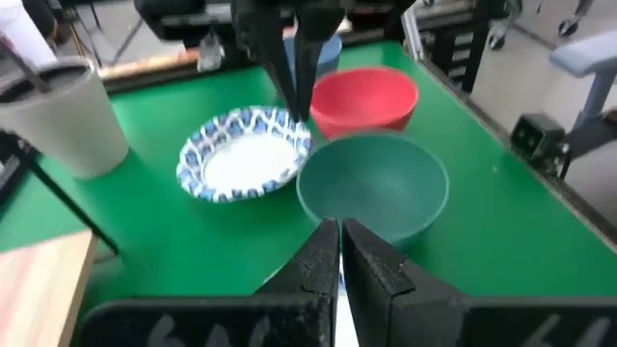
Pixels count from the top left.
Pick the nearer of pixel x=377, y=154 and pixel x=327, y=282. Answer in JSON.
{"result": "pixel x=327, y=282"}
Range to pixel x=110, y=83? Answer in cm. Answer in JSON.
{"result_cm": 69.1}
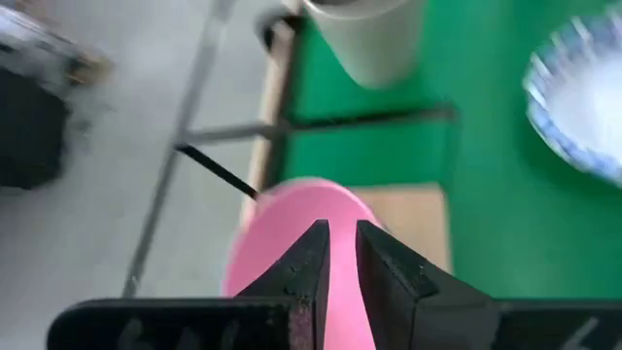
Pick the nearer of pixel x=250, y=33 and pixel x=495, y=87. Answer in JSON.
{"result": "pixel x=495, y=87"}
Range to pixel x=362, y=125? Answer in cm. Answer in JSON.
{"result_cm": 39.6}
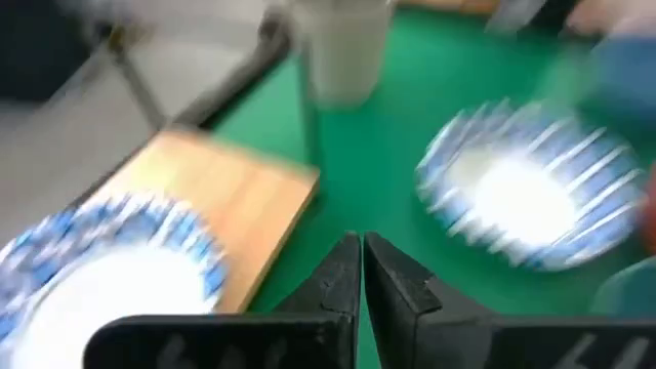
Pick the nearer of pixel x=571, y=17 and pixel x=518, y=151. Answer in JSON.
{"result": "pixel x=518, y=151"}
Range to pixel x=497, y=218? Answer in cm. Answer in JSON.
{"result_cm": 32.3}
